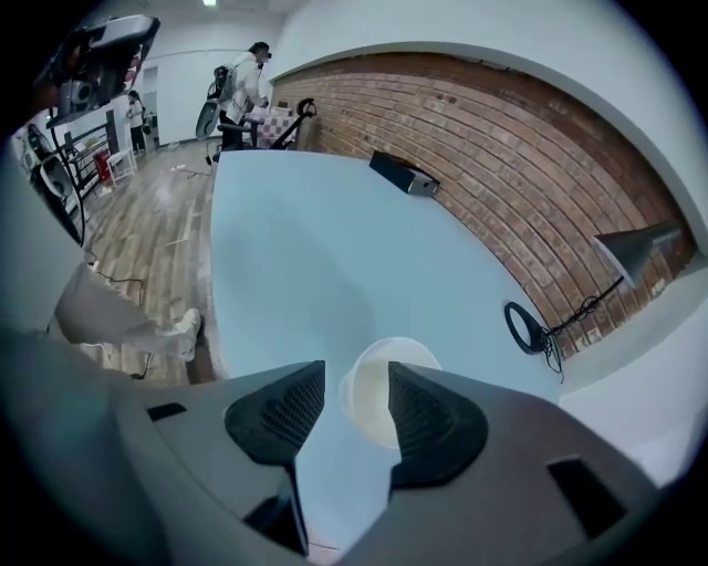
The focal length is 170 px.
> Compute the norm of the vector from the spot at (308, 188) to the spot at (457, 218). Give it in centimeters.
60.9
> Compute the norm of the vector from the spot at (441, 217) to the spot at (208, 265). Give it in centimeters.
135.7
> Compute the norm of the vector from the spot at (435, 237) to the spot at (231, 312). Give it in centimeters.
47.8
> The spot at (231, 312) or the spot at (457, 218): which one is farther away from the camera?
spot at (457, 218)
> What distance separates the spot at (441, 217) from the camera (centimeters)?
56.4
